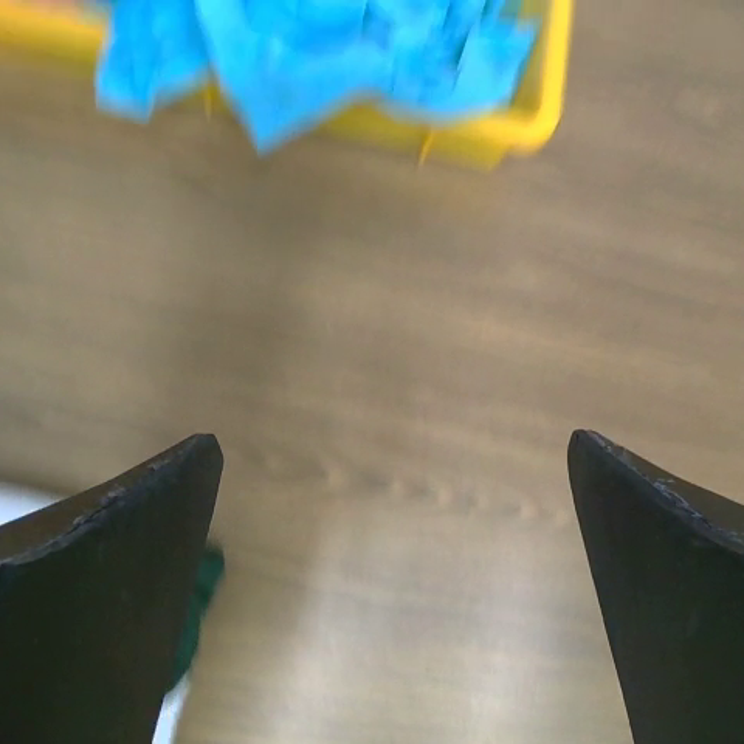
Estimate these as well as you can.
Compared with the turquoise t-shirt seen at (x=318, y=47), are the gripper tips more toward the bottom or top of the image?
Bottom
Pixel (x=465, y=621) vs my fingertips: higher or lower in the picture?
Lower
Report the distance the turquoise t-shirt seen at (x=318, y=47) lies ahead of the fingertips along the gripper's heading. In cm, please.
20.3 cm
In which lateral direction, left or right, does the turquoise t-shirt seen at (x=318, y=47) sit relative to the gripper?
Left
